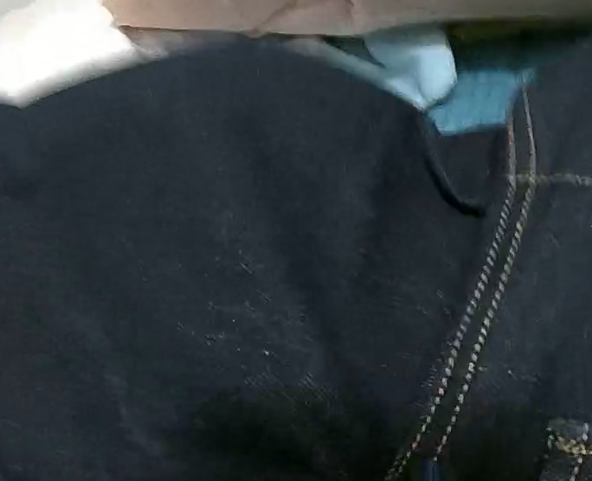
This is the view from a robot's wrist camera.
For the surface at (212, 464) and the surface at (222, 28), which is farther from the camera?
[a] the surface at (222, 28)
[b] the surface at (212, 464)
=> a
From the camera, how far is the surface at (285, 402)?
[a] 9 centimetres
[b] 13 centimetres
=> b
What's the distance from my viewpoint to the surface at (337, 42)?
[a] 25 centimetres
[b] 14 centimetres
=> a
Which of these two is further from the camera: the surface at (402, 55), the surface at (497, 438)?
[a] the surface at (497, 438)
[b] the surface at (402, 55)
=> b
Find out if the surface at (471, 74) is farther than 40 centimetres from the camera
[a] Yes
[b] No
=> b
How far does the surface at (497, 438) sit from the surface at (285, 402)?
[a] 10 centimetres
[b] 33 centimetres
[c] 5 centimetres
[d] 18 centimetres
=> c
